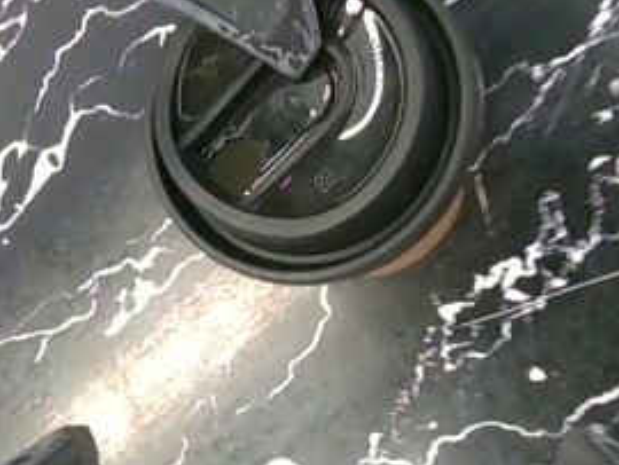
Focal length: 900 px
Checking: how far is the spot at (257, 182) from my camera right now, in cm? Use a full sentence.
The spot at (257, 182) appears at a camera distance of 22.1 cm.
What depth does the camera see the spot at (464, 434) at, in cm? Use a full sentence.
From where the picture was taken, the spot at (464, 434) is about 30.5 cm away.
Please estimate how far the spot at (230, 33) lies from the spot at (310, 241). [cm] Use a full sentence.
The real-world distance between the spot at (230, 33) and the spot at (310, 241) is approximately 5.4 cm.
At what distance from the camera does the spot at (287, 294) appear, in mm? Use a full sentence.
From where the picture was taken, the spot at (287, 294) is about 329 mm away.
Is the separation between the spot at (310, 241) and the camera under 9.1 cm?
Nope.
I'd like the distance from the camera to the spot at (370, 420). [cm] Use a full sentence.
The z-distance from the camera to the spot at (370, 420) is 31.4 cm.
